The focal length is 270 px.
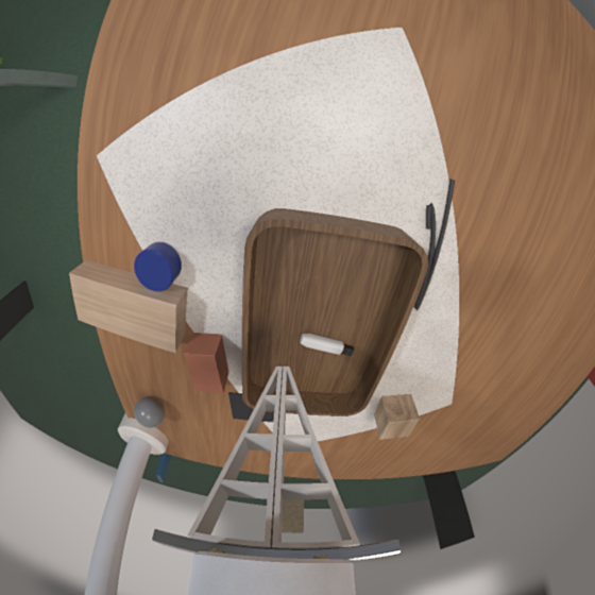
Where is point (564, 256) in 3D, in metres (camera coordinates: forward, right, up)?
(0.195, 0.309, 0.047)

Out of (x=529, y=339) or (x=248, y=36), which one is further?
(x=529, y=339)

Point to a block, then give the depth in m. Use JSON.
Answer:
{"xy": [207, 362], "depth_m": 0.224}

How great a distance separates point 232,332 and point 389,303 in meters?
0.145

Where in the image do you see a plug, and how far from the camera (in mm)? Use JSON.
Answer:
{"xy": [326, 344], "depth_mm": 234}

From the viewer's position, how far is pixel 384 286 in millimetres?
215

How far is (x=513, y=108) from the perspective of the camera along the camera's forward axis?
12.9cm

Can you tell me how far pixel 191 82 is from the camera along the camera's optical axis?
0.133 m

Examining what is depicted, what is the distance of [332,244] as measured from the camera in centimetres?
19.6

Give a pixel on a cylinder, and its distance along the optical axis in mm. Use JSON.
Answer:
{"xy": [157, 266], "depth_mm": 185}

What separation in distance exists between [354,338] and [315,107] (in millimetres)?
195

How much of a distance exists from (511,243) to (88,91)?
39.8cm

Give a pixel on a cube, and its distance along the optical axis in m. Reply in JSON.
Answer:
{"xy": [395, 415], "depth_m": 0.269}

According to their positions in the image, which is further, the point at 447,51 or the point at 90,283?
the point at 90,283

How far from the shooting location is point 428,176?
169 mm

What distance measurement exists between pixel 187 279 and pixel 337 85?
0.627ft

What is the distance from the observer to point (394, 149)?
16.0cm

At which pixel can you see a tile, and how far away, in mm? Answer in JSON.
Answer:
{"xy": [243, 410], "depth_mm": 307}

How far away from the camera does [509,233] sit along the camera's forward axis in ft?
0.616

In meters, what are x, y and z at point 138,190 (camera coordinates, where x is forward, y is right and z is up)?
(0.173, -0.125, 0.084)

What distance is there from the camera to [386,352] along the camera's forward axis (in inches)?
8.67

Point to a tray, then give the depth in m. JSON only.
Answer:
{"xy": [326, 304], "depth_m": 0.224}

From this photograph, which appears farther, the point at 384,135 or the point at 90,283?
the point at 90,283
